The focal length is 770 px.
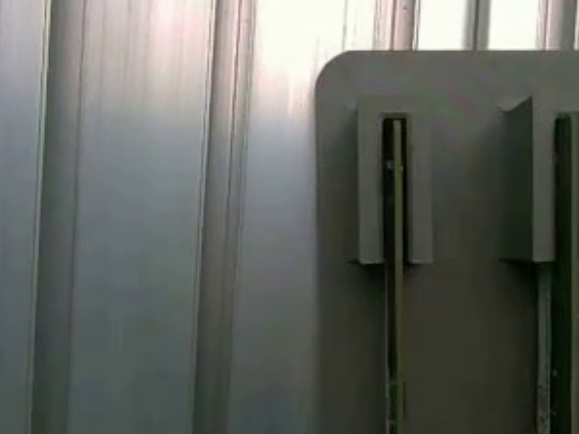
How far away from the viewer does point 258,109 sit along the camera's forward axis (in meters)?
0.188

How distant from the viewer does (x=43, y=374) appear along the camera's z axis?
0.190m

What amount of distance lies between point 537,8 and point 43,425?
6.27 inches

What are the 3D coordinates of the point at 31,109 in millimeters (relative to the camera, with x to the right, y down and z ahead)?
(-62, -26, 192)

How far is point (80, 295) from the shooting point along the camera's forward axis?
0.190 metres

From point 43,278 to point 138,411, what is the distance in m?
0.040

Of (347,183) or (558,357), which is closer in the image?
(558,357)

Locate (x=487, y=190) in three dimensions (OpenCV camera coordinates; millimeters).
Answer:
(47, -6, 178)

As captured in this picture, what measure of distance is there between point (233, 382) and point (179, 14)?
9.1cm

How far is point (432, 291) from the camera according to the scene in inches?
6.99

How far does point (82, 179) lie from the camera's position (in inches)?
7.54

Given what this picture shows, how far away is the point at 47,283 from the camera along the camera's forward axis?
0.191 meters

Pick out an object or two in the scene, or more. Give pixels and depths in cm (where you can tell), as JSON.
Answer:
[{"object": "grey holder", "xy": [473, 433], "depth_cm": 17.6}, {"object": "ram", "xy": [396, 295]}, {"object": "darker board", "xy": [556, 318], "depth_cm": 16.0}]

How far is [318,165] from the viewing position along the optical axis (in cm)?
18.3

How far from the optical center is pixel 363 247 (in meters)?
0.161

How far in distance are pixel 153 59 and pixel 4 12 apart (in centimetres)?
3.8
